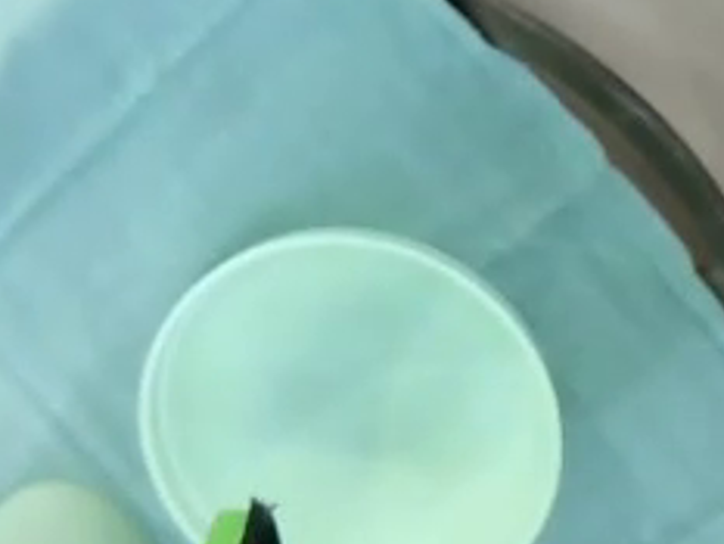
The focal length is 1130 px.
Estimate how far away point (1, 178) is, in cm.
32.6
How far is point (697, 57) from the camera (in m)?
0.323
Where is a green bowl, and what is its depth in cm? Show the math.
Pixel: (352, 421)
Edge pixels: (172, 311), (539, 533)
Apparent span = sqrt((539 - 172)^2 + (533 - 311)^2) = 429 px
Actual span ≈ 11.4 cm
Distance from the camera = focal length * actual span / apparent span = 1130 * 11.4 / 429 = 30.0 cm
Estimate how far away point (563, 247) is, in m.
0.324
